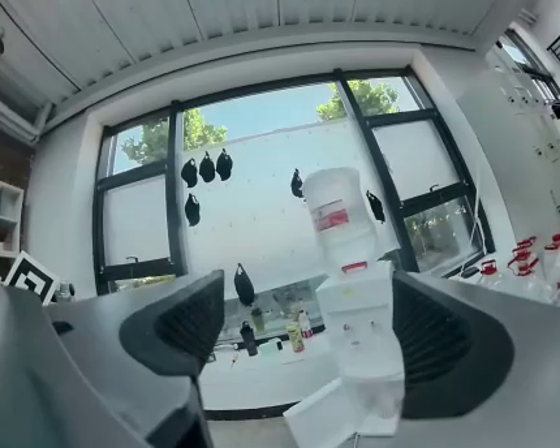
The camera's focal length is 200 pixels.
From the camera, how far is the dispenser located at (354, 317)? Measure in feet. 2.4 feet.
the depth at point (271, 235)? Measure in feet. 5.1 feet.
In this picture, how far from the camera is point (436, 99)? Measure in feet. 4.4 feet.
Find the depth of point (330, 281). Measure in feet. 2.7 feet.
